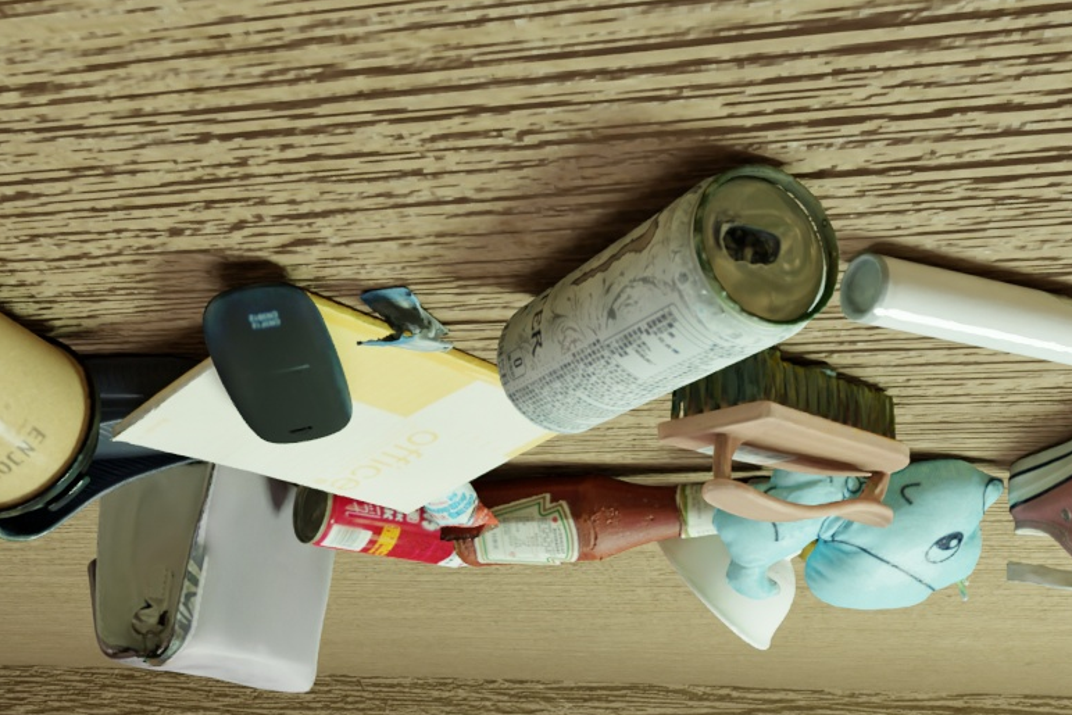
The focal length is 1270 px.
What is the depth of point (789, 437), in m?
0.584
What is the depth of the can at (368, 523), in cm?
88.0
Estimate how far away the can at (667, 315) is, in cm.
46.4
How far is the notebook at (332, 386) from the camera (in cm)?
64.7
